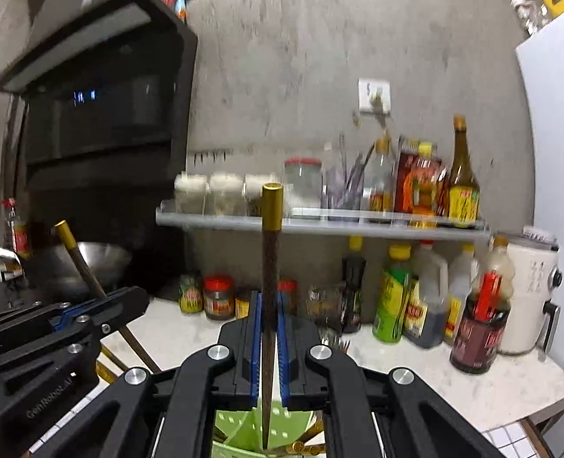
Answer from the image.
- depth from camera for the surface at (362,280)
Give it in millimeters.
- 645 millimeters
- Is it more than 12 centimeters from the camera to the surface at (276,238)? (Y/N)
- N
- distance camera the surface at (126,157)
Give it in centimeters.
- 68.6 centimeters
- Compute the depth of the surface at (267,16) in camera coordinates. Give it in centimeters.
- 61.3 centimeters
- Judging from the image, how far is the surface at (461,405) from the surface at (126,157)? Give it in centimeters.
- 102.6 centimeters
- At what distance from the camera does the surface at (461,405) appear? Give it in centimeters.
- 32.7 centimeters
